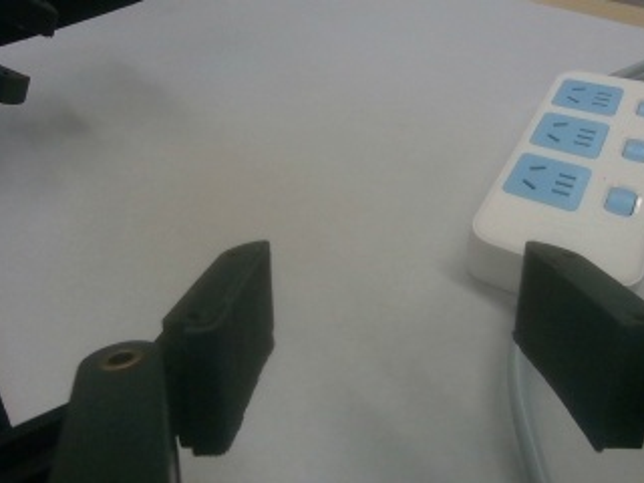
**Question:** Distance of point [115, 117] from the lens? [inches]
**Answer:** ~14.0 inches

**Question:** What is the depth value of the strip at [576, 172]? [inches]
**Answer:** ~7.9 inches

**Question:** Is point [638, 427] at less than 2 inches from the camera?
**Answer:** No

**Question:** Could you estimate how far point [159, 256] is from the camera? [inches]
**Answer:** ~9.6 inches

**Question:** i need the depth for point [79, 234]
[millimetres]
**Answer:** ~267 millimetres

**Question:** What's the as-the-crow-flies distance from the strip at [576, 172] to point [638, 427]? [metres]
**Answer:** ~0.165 metres

